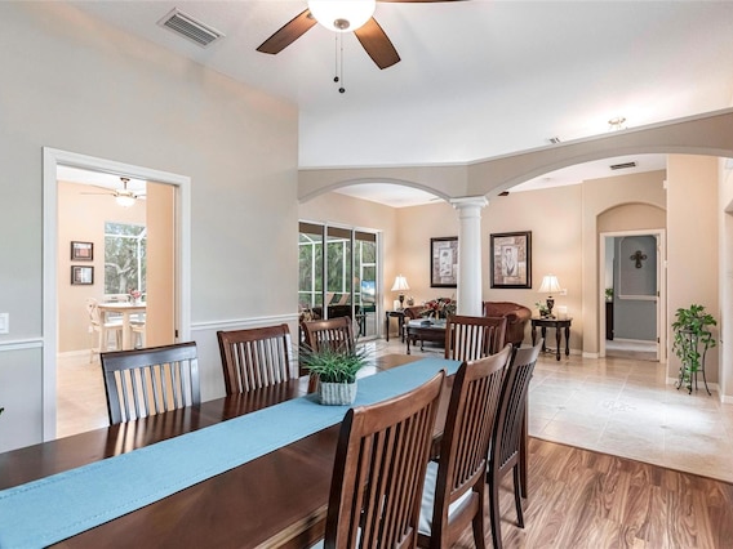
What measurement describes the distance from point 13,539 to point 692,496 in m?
3.41

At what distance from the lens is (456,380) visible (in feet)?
4.60

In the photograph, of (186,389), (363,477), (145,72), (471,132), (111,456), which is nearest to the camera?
(363,477)

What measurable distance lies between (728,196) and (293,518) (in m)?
4.95

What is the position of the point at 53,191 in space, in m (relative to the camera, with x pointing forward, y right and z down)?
(2.51, -1.89, -0.50)

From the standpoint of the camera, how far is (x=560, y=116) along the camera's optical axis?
13.9ft

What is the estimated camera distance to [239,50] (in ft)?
10.1

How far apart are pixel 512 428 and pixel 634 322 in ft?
27.7

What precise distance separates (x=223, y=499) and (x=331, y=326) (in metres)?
1.81

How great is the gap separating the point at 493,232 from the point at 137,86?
6601mm

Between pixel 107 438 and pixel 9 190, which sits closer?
pixel 107 438

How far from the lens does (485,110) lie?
406 cm

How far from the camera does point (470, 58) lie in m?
3.11

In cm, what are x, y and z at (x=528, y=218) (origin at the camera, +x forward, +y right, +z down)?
(774, 296, -103)

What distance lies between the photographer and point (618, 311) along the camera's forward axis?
9.12 m

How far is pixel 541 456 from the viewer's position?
3.24m

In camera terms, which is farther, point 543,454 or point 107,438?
point 543,454

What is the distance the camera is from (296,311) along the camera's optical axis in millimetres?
4146

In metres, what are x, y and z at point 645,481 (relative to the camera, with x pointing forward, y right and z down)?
(2.86, 1.88, 1.39)

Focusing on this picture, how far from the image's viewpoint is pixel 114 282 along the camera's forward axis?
7.62 m

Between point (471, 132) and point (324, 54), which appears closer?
point (324, 54)

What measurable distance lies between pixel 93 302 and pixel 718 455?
7818 mm

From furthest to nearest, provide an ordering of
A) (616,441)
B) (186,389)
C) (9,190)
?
(616,441) > (9,190) > (186,389)
